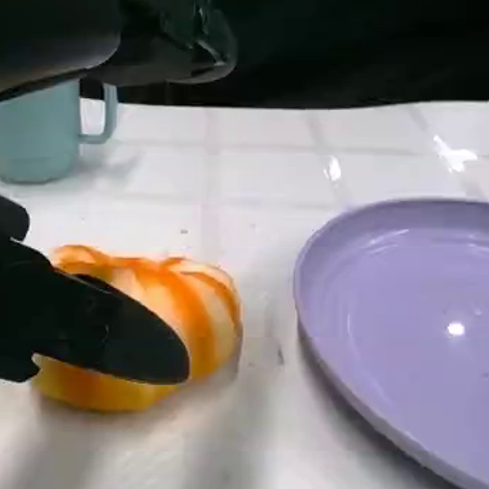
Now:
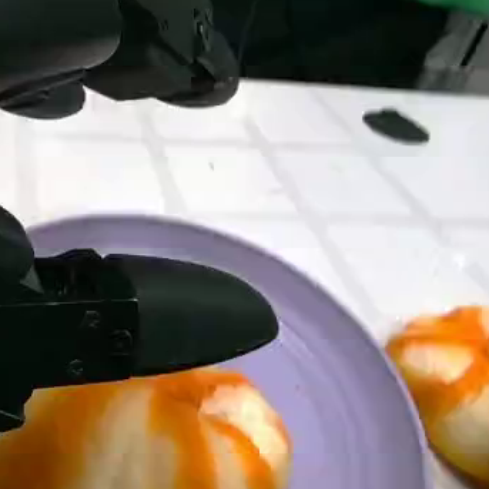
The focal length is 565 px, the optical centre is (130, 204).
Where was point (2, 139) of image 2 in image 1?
[303, 151]
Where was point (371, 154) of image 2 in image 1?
out of view
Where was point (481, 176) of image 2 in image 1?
out of view
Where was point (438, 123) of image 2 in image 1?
out of view
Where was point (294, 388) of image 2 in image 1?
out of view
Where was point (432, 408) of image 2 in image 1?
out of view
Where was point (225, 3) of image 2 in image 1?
out of view
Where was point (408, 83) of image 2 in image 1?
out of view
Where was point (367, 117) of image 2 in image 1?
out of view
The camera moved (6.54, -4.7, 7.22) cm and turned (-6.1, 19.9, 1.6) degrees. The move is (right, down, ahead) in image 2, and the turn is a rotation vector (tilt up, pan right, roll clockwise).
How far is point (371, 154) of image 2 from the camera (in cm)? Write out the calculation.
Same point in image 1: out of view, so can't triangulate
Estimated depth ≈ 45.2 cm
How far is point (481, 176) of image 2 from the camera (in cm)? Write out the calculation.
Same point in image 1: out of view, so can't triangulate
Estimated depth ≈ 44.9 cm
